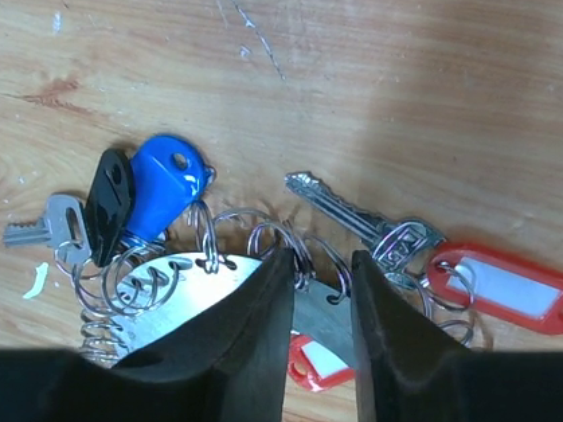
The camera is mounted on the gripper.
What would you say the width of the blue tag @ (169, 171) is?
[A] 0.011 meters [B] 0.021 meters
B
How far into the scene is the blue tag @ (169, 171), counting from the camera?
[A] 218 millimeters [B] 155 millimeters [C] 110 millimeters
B
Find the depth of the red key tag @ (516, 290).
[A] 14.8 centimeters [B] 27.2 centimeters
A
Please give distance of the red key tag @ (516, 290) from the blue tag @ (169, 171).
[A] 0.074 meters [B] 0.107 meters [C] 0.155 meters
B
